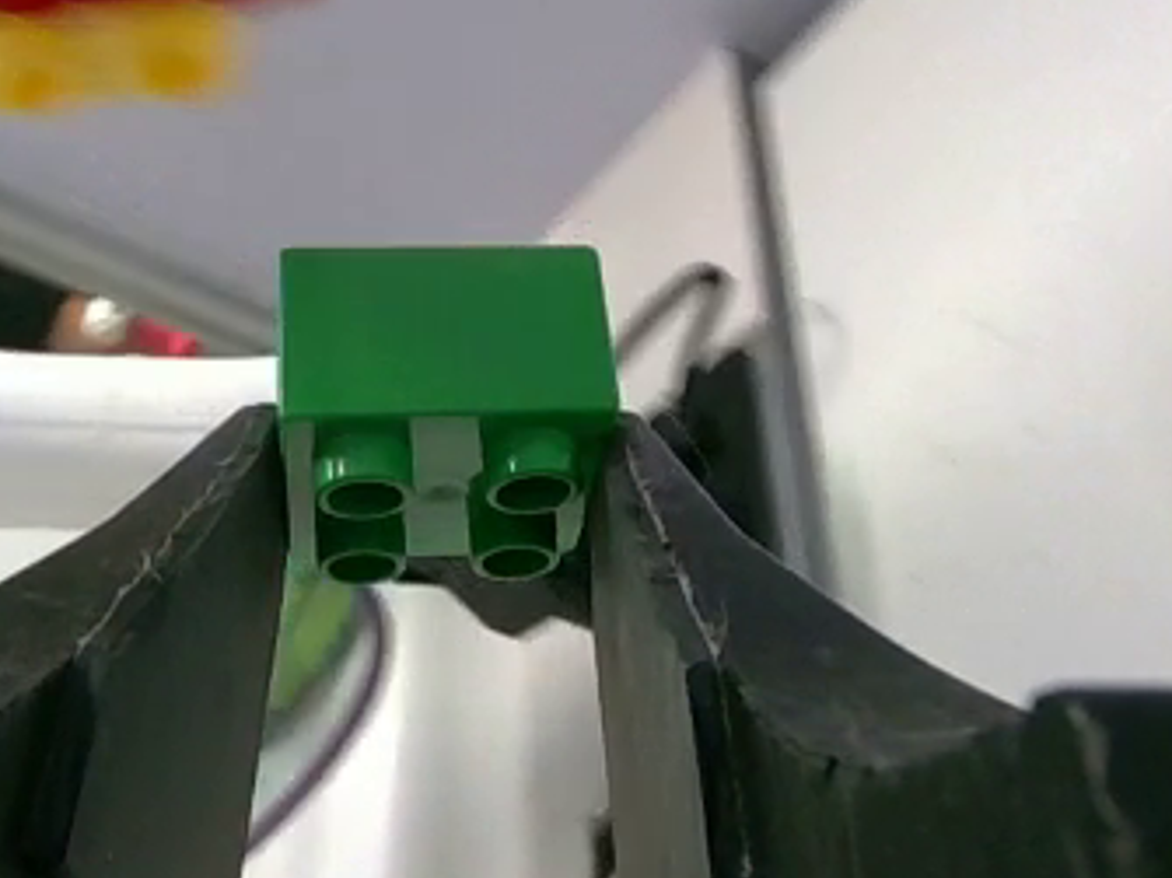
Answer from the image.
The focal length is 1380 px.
The green lego @ (449,372): how wide (cm)? Number only.
3.2
How far away from the viewer does the green lego @ (449,372) sit (cm)? Number only.
13.2
